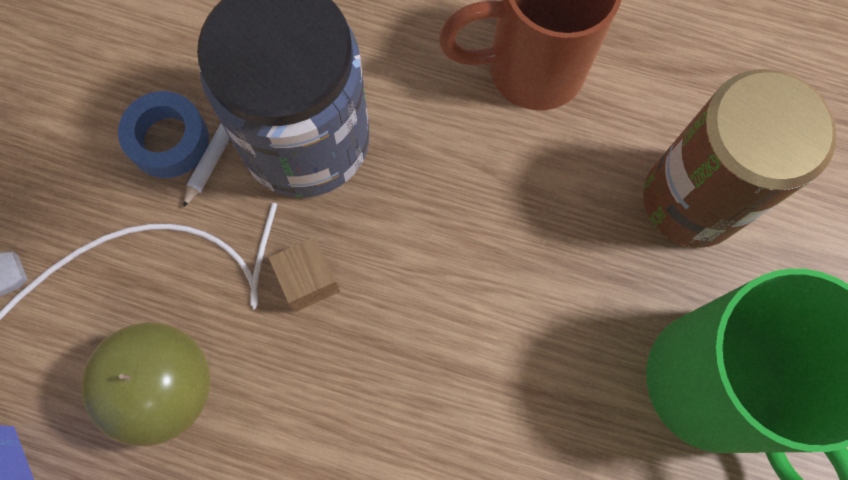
Operator: Which sits in front relative to the camera, the block near (304, 274) or the jar near (287, 91)? Return JSON.
Robot: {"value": "jar"}
Operator: Tell me the distance from the camera to the can near (739, 158). I need it in mm. Return JSON.
Robot: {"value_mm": 391}
Operator: How wide should I open the fingers to get around the block near (304, 274)? I need it in mm. Return JSON.
Robot: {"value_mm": 29}
Operator: Edge to edge, how wide is the can near (739, 158)? I need it in mm. Return JSON.
Robot: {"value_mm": 65}
